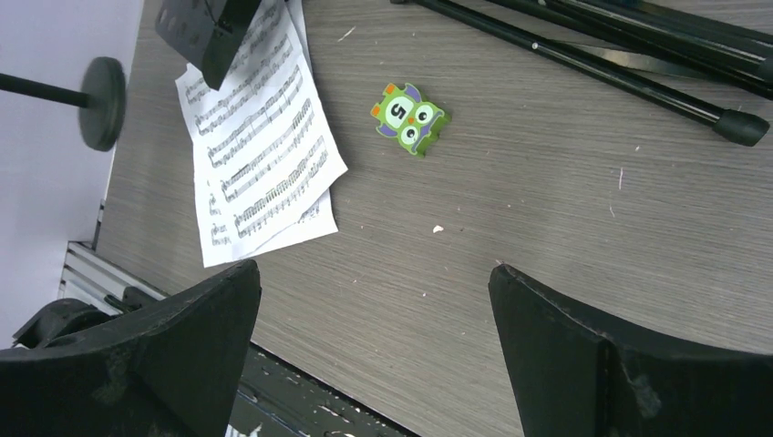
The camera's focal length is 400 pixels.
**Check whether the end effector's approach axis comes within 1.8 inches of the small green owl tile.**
No

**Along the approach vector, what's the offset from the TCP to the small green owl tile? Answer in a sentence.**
The fingertips would come level with the small green owl tile after a forward move of 9.0 inches.

